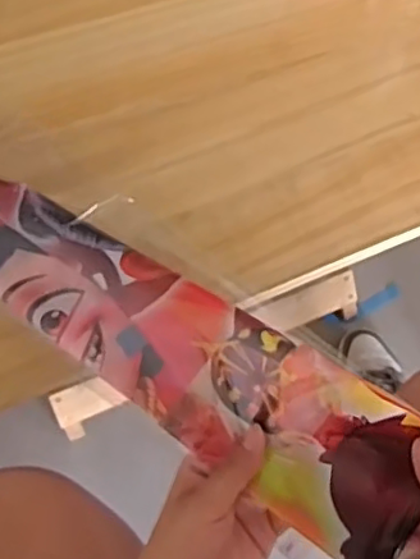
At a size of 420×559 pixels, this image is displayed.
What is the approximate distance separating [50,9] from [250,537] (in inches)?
23.02

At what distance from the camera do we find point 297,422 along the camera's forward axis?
49.0 centimetres

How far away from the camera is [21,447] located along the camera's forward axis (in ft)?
3.705

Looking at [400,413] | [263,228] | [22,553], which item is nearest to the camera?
[400,413]

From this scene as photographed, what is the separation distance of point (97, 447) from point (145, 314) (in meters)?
0.669

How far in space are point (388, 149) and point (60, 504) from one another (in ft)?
1.460

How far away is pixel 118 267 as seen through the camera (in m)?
0.524

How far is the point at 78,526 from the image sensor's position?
57.1cm

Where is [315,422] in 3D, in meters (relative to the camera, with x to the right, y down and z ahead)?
(0.070, 0.094, 0.485)

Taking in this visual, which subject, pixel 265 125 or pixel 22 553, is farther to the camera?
pixel 265 125

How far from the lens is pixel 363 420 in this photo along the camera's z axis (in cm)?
47.3

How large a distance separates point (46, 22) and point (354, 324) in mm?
664

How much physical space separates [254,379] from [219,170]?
0.898 ft

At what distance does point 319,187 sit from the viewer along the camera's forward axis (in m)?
0.697

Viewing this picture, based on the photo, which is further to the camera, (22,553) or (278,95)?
(278,95)

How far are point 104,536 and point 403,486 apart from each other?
0.234 meters

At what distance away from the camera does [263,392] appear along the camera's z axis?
0.499 metres

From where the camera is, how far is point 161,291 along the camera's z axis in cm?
51.5

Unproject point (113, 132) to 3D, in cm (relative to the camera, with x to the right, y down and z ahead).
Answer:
(-9.6, -14.8, 72.2)

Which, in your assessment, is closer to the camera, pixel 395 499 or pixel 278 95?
pixel 395 499

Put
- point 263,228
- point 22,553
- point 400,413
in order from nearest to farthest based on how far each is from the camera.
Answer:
point 400,413 < point 22,553 < point 263,228

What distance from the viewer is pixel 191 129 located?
2.383 ft

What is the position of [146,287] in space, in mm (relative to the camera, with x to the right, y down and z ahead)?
(-44, 5, 518)
